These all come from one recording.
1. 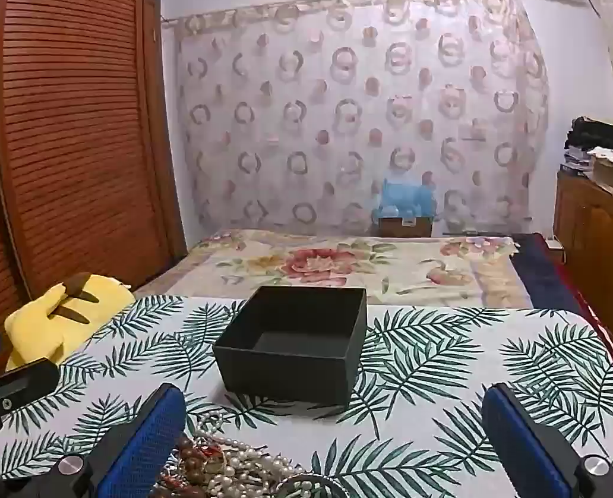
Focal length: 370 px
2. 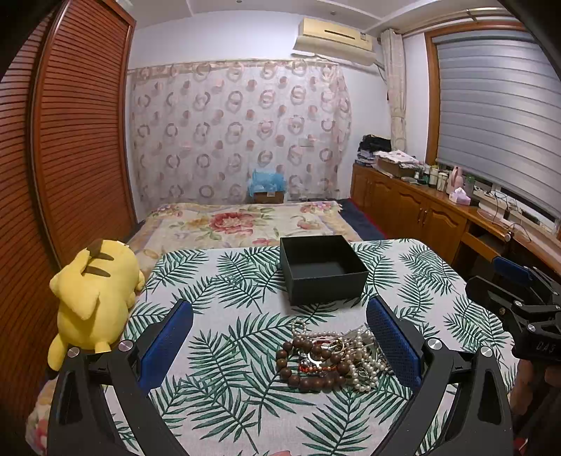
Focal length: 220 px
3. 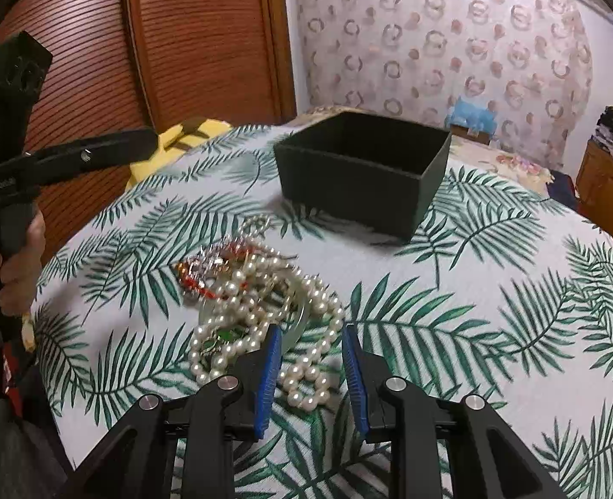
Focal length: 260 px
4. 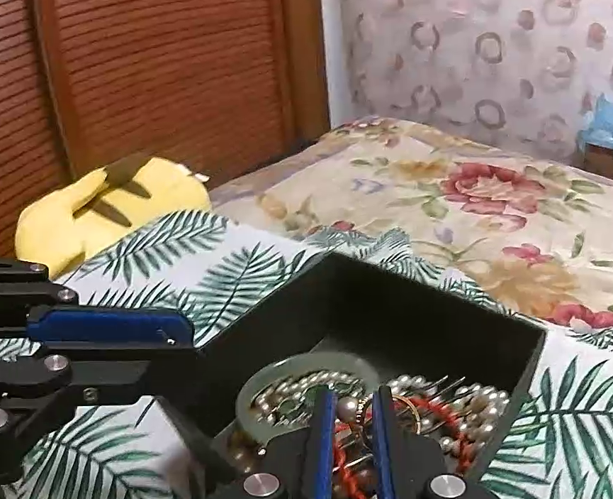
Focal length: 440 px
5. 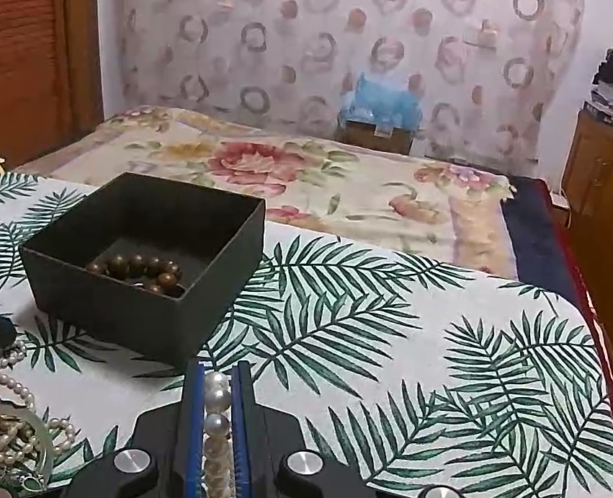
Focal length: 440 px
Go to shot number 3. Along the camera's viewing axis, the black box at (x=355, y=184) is 0.19 m out.
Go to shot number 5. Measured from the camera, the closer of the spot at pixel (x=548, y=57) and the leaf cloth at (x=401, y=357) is the leaf cloth at (x=401, y=357).
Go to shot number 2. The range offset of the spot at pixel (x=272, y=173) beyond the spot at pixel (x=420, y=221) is 0.78 m.
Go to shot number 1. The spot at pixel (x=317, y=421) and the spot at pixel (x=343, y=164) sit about 2.02 m from each other.
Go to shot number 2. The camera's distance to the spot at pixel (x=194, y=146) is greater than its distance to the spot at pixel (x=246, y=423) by 1.70 m.
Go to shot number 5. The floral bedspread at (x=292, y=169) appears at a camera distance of 1.25 m.
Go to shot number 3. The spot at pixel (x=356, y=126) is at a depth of 0.28 m.
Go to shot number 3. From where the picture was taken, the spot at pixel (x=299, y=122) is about 1.21 m away.
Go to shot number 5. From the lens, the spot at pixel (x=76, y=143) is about 1.23 m away.
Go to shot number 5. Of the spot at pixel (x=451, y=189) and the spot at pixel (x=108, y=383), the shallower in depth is the spot at pixel (x=108, y=383).
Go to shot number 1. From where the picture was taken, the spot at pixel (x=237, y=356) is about 0.32 m away.
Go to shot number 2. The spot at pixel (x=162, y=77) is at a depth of 1.45 m.
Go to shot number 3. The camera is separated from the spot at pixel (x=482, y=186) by 0.24 m.
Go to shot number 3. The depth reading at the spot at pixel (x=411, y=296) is 0.16 m.
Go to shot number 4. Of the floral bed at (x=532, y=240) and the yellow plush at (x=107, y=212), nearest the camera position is the yellow plush.
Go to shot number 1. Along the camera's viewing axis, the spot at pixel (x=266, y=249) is 1.51 m out.
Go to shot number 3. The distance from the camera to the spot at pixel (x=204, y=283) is 0.17 m.
